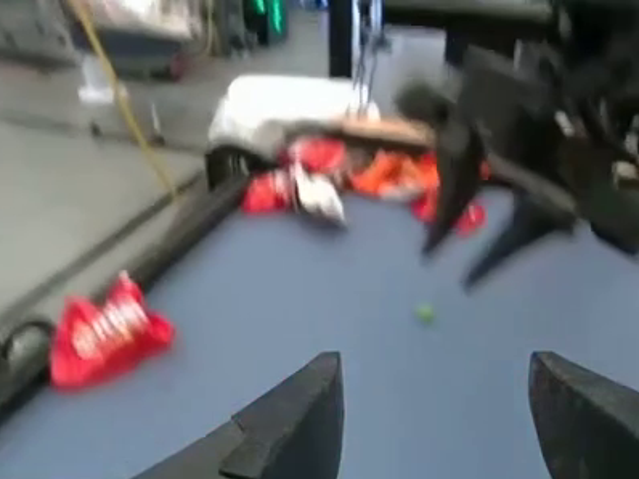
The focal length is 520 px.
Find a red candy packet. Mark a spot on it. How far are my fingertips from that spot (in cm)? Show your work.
Where the fingertips would meet: at (437, 385), depth ≈ 11.0 cm
Red candy packet: at (108, 335), depth ≈ 34.3 cm
Forward = object depth - fingertip depth = 34.3 - 11.0 = 23.3 cm
Right of the fingertips ≈ -19.6 cm
Down from the fingertips ≈ 0.8 cm
Straight-line distance = sqrt(forward^2 + right^2 + down^2) = sqrt(23.3^2 + (-19.6)^2 + 0.8^2) = 30.5 cm
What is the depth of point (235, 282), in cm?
44.3
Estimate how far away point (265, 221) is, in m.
0.528
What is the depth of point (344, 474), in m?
0.300
